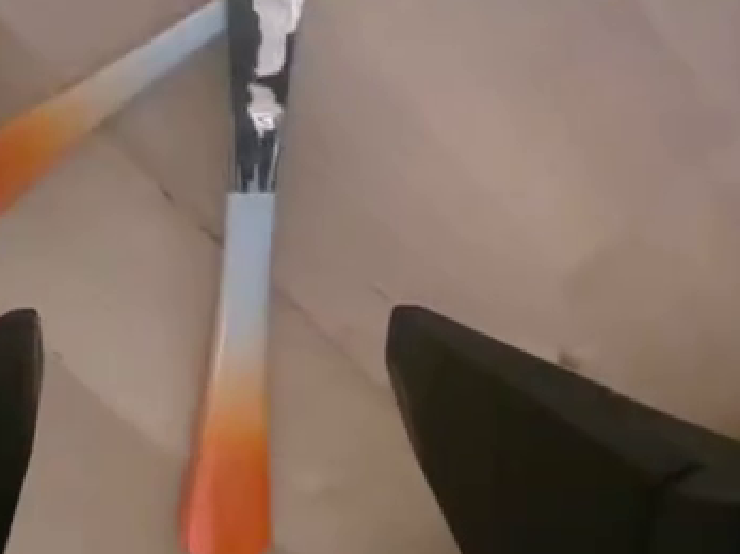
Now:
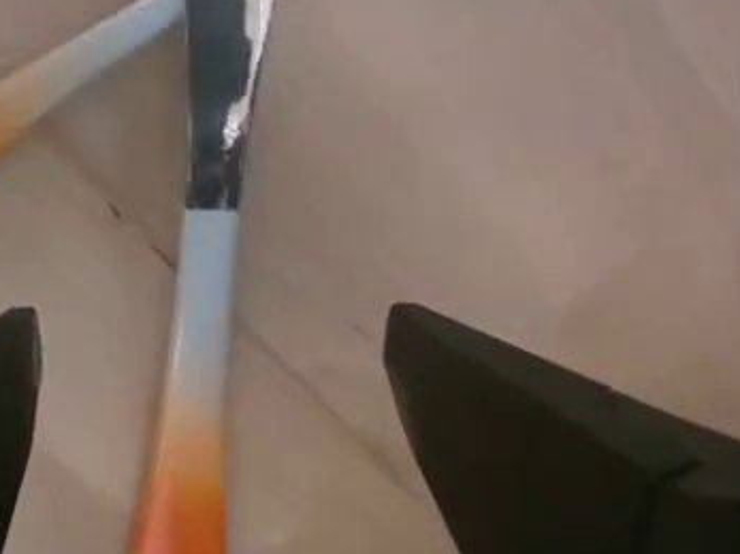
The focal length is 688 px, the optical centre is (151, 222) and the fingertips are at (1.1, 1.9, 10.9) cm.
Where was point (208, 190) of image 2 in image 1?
[245, 176]
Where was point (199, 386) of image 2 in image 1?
[243, 350]
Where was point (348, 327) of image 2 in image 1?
[372, 290]
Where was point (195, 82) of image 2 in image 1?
[236, 83]
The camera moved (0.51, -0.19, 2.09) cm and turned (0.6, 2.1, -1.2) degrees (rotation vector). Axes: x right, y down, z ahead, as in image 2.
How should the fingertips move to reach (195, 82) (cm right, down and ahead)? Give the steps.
Same point in image 1: (236, 83)
Lens distortion: small
With the camera's turn undone = (236, 83) rotated by (-0.6, -2.1, 1.2) degrees = (213, 93)
Disparity in x = 213 - 195 = 18 px
Pixels from centre = 213 - 151 = 62 px
Depth = (focal length * move right - pixels from centre * move ahead) / disparity = (688 * 0.51 - 62 * 2.09) / 18 = (350.88 - 129.58) / 18 = 221.3 / 18 = 12.3 cm
Right of the camera = (x - centre x) * depth / focal length = (195 - 151) * 12.3 / 688 = 0.8 cm
Down from the camera = (y - centre y) * depth / focal length = (82 - 222) * 12.3 / 688 = -2.5 cm
From the fingertips = (right, down, depth) - fingertips = (0.8, -2.5, 12.3) - (1.1, 1.9, 10.9) = (-0.3, -4.4, 1.4) cm
Between the fingers? no
